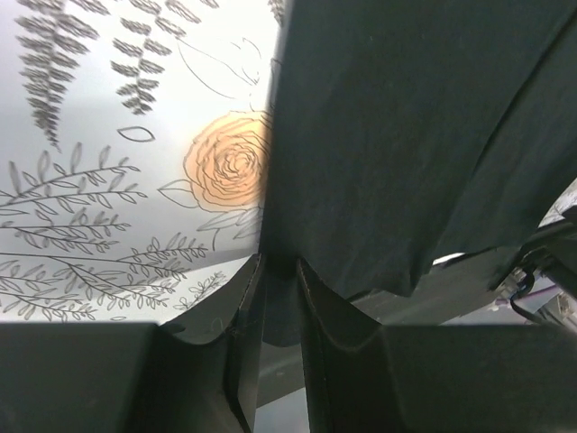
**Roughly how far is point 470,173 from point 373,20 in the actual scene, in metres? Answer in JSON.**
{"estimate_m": 0.114}

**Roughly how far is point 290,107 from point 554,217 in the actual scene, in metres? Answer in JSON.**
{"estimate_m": 0.337}

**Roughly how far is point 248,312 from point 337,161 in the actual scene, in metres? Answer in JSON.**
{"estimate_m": 0.075}

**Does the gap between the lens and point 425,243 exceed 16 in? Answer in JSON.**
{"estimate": false}

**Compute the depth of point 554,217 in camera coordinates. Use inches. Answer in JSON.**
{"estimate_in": 13.0}

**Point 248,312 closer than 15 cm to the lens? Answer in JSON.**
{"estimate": true}

